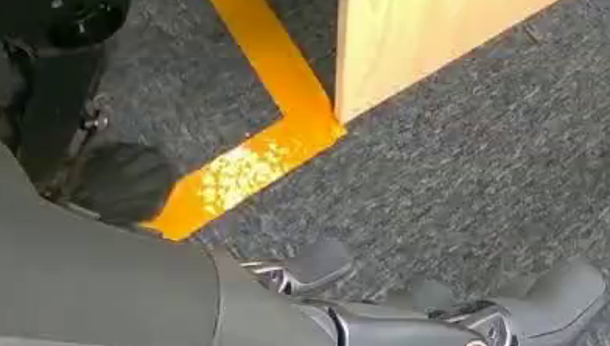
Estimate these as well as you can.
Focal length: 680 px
Input: Is point x=187, y=114 less than 100 centimeters from the camera? (Y/N)
Output: Y
Input: Say the depth of point x=220, y=69. [cm]
Output: 82.2 centimeters
Input: Please report the distance between the lens and point x=52, y=133. [cm]
Output: 55.3 centimeters
Input: Quick check: how far is point x=609, y=159 from point x=257, y=112, in cm?
Output: 42.2 centimeters
Input: what is distance between point x=52, y=133 and point x=187, y=114
[cm]
Output: 26.1 centimeters
Input: Camera-to-point x=227, y=226 range, in cm?
Output: 76.4 centimeters
